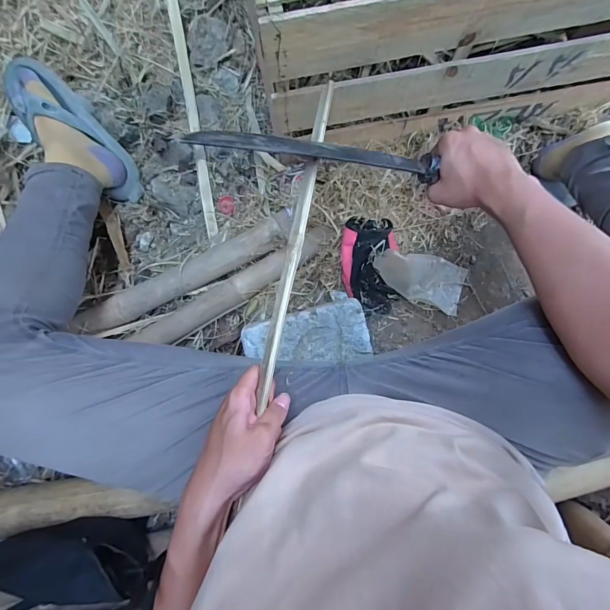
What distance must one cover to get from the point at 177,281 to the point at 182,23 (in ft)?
1.691

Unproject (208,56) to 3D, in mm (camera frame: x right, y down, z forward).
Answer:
(-186, -480, 712)

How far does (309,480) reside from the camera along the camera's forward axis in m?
0.310

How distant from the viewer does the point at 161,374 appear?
418 millimetres

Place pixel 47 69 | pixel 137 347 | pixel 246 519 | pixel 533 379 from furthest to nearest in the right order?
pixel 47 69, pixel 137 347, pixel 533 379, pixel 246 519

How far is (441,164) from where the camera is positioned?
0.435 meters

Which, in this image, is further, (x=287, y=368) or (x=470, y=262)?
(x=470, y=262)

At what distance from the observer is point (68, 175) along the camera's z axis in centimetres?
59.5

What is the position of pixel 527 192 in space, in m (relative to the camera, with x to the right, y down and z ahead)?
(0.230, -0.116, 0.382)

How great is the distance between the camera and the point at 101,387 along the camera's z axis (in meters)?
0.399

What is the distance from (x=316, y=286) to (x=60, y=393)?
1.389 ft

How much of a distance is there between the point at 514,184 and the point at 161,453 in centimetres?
48.0

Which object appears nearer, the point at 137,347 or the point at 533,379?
the point at 533,379

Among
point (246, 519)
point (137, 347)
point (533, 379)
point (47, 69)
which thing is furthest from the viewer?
point (47, 69)

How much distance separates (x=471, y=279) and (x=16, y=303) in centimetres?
70.0

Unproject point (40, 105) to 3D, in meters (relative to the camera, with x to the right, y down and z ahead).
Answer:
(-0.440, -0.333, 0.615)

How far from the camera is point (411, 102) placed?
1.833 feet

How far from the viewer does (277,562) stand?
0.260 metres

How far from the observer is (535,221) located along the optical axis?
14.18 inches

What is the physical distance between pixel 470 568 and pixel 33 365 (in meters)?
0.432

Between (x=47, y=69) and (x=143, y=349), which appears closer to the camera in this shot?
(x=143, y=349)

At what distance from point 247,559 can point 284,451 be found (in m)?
0.091

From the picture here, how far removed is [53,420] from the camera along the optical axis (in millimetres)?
387
